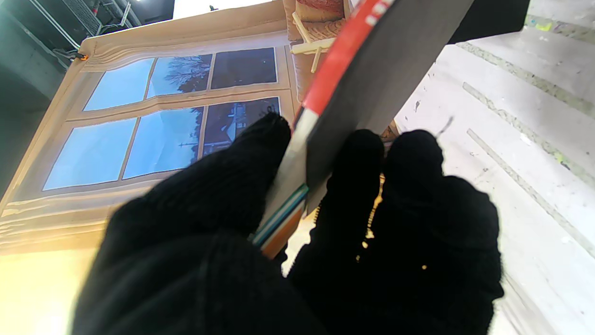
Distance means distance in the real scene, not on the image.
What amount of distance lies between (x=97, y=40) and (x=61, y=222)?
2.600ft

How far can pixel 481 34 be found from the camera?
223 mm

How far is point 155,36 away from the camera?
102.6 cm

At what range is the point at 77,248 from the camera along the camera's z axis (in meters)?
0.547

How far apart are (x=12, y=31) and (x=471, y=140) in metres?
3.405

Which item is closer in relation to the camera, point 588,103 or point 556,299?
point 588,103

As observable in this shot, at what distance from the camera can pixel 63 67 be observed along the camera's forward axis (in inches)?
102.68

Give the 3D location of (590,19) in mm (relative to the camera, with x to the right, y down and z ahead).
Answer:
(196, -98, 171)

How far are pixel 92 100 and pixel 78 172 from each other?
0.311 metres

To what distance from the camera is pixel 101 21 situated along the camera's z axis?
9.119 feet

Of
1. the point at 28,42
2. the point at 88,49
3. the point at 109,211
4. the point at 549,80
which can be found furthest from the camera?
the point at 28,42

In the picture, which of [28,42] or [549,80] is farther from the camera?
[28,42]

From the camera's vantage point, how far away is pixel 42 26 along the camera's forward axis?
7.430ft

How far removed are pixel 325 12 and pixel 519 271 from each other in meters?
1.036

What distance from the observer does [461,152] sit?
33.5 cm

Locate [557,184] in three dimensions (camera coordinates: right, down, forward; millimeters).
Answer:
(215, 14, 215)

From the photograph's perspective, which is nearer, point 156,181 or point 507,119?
point 507,119

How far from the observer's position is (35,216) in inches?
23.69

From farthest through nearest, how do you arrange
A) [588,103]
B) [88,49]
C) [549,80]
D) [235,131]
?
[88,49] → [235,131] → [549,80] → [588,103]

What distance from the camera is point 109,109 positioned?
2.662 ft

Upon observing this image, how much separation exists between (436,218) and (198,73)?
955 millimetres

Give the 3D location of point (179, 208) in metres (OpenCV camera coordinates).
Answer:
(-0.028, 0.010, 0.061)

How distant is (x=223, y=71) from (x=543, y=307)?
0.932 m
